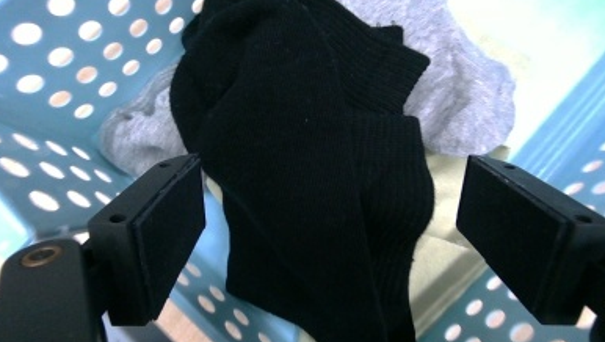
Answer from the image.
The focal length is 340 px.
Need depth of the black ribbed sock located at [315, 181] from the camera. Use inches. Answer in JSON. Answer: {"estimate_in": 4.8}
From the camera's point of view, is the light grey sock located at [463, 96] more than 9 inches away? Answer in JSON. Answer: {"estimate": false}
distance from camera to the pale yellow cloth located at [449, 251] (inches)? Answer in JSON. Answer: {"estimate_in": 6.2}
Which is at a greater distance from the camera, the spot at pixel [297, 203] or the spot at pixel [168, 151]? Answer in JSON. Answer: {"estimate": "spot at pixel [168, 151]"}
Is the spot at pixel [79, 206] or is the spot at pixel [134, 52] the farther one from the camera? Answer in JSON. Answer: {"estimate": "spot at pixel [134, 52]"}
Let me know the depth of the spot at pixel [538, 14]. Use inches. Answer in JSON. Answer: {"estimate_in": 7.6}
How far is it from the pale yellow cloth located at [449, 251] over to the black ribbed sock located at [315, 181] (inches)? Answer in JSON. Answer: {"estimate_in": 3.2}
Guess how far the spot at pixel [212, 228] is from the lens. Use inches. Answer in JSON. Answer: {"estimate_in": 6.9}
